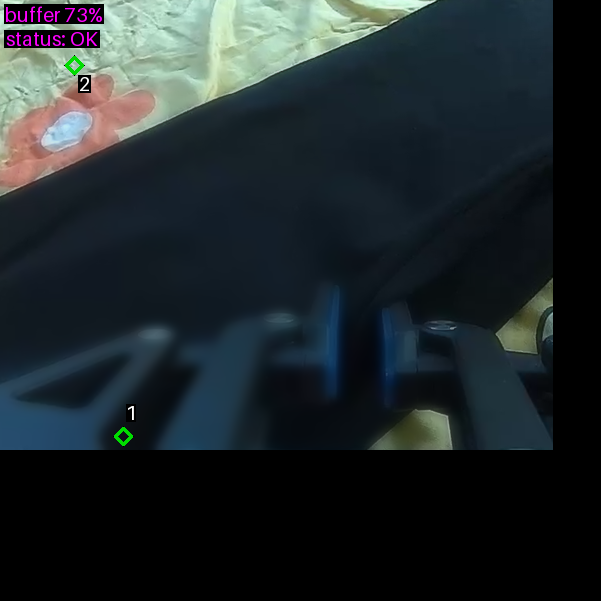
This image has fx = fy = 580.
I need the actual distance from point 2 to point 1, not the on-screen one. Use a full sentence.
A string stretched from point 2 to point 1 would measure 33.4 cm.

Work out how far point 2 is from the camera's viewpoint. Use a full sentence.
The distance between the lens and point 2 is 36.0 cm.

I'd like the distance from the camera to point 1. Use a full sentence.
From the viewpoint of this photo, point 1 is 7.8 cm away.

